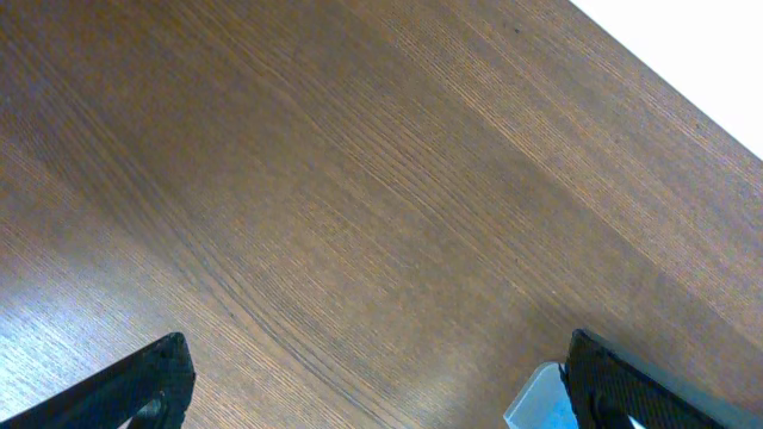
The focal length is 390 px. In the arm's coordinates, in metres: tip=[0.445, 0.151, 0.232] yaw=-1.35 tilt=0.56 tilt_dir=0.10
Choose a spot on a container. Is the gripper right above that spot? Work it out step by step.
Container: pixel (537, 399)
Spot straight below the gripper: (361, 281)
Gap right in the picture ≈ 0.153 m
Gap up in the picture ≈ -0.101 m
Picture right, in the arm's axes = (cos(yaw), sin(yaw)) = (cos(-1.35), sin(-1.35)) = (0.219, -0.976)
Picture up, in the arm's axes = (-sin(yaw), cos(yaw)) = (0.976, 0.219)
Move = gap right × picture right + gap up × picture up = 0.153 × (0.219, -0.976) + (-0.101) × (0.976, 0.219) = (-0.065, -0.171) m
Target = tip + move = (0.445, 0.151) + (-0.065, -0.171) = (0.380, -0.020) m
Distance to move = √((-0.065)² + (-0.171)²) = 0.183 m
Lined up (within 0.02 m)? 0.183 ≥ 0.02, so no
